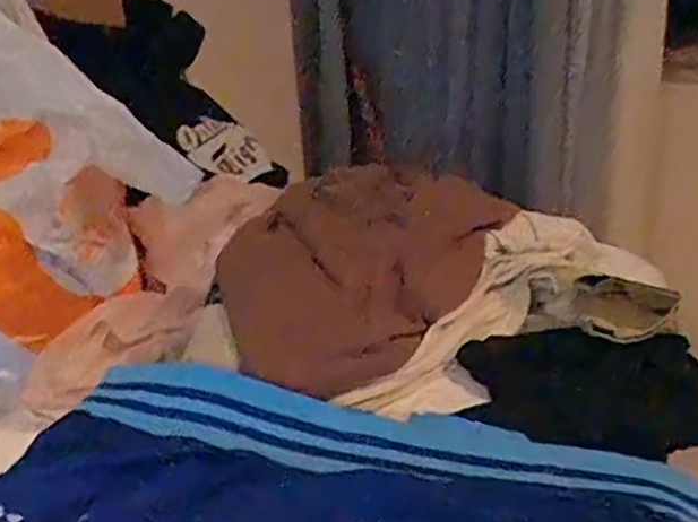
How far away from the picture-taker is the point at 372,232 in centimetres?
63.7

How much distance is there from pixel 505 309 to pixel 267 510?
0.299 metres

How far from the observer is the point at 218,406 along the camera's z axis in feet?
1.702

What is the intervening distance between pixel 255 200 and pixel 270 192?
17mm

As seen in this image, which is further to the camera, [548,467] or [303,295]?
[303,295]

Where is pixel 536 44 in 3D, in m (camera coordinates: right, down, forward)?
(0.105, -0.121, 0.453)

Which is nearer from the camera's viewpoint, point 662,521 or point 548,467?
point 662,521

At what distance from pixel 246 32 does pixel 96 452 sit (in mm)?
520

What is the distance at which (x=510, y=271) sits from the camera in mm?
672

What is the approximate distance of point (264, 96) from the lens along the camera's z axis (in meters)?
0.935

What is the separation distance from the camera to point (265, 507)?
1.481ft

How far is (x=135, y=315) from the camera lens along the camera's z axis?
0.635m

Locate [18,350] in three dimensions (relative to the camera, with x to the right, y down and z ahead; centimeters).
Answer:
(-23.3, 6.3, 57.3)

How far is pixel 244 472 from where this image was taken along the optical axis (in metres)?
0.478

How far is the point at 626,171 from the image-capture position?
63.6 cm

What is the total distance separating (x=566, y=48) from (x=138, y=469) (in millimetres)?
345

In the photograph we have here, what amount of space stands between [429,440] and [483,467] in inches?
1.53

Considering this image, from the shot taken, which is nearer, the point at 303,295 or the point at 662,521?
the point at 662,521

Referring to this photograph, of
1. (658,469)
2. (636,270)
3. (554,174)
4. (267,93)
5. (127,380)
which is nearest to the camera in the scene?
(658,469)

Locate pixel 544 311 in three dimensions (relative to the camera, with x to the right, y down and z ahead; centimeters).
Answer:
(16.3, 4.2, 67.2)

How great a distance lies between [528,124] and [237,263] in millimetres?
237

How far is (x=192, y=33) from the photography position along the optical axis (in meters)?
0.920

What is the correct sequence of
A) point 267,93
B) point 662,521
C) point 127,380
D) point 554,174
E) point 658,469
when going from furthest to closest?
point 267,93 > point 554,174 > point 127,380 > point 658,469 > point 662,521
